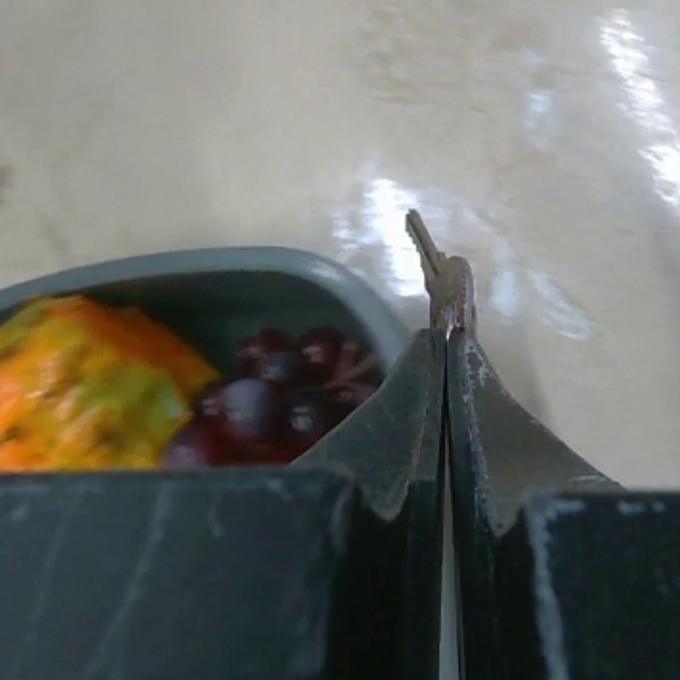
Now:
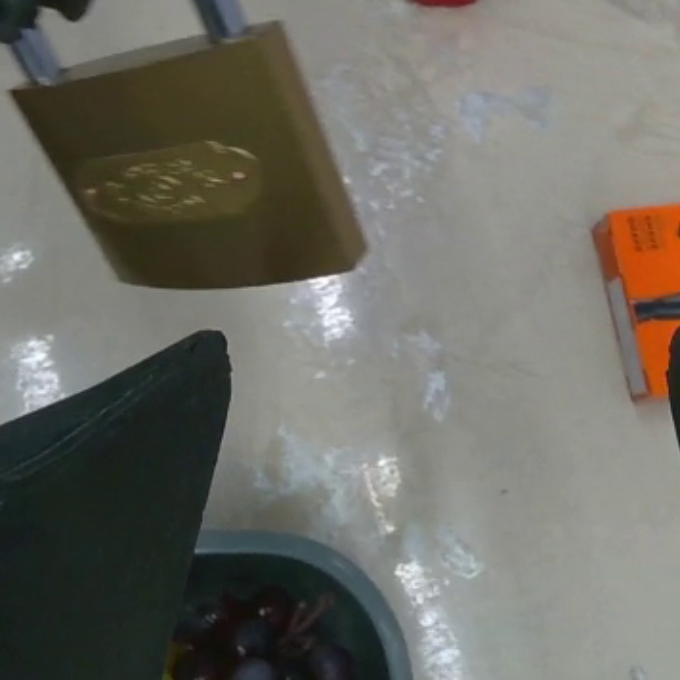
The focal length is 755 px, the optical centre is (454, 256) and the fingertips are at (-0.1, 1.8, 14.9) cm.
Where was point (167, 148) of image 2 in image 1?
out of view
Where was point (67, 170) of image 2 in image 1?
out of view
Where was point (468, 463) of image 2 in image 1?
[580, 197]
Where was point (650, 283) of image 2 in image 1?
out of view
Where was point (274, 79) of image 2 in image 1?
out of view
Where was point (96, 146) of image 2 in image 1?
out of view
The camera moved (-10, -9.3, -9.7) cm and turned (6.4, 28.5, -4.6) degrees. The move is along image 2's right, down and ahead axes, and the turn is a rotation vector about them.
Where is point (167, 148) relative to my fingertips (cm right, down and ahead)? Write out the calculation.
Same point in image 1: out of view, so can't triangulate
Estimated depth ≈ 14.9 cm
Right of the camera = (x - centre x) · depth / focal length = (167 - 454) · 14.9 / 755 = -5.7 cm
Down from the camera = (y - centre y) · depth / focal length = (148 - 256) · 14.9 / 755 = -2.1 cm
Offset = (right, down, depth) - fingertips = (-5.7, -2.1, 14.9) - (-0.1, 1.8, 14.9) = (-5.6, -3.9, 0.0) cm
Between the fingers? no
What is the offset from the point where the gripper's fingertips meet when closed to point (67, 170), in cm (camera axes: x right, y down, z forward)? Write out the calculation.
Same point in image 1: out of view, so can't triangulate
Estimated depth ≈ 15.9 cm
Right of the camera = (x - centre x) · depth / focal length = (67 - 454) · 15.9 / 755 = -8.2 cm
Down from the camera = (y - centre y) · depth / focal length = (170 - 256) · 15.9 / 755 = -1.8 cm
Offset = (right, down, depth) - fingertips = (-8.2, -1.8, 15.9) - (-0.1, 1.8, 14.9) = (-8.1, -3.6, 1.0) cm
Between the fingers? no
